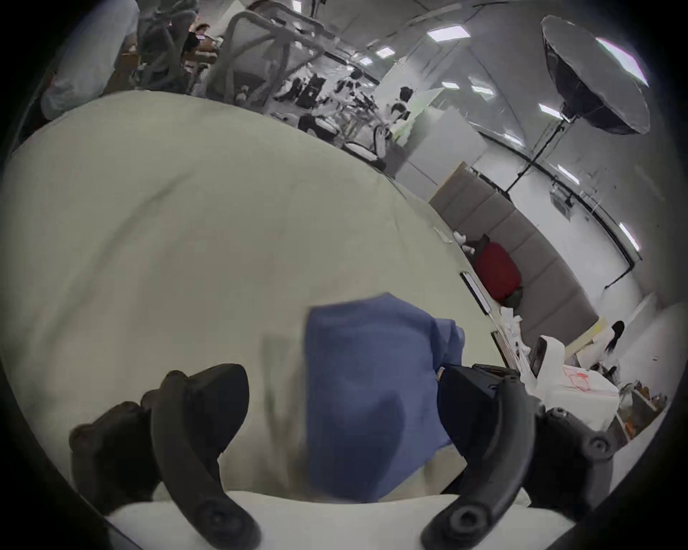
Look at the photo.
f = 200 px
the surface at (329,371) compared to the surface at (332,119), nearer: surface at (329,371)
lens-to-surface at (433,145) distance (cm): 250.3
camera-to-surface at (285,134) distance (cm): 58.3
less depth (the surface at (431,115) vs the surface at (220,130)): surface at (220,130)
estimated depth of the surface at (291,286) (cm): 19.4
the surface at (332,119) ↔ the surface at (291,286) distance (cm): 414.9
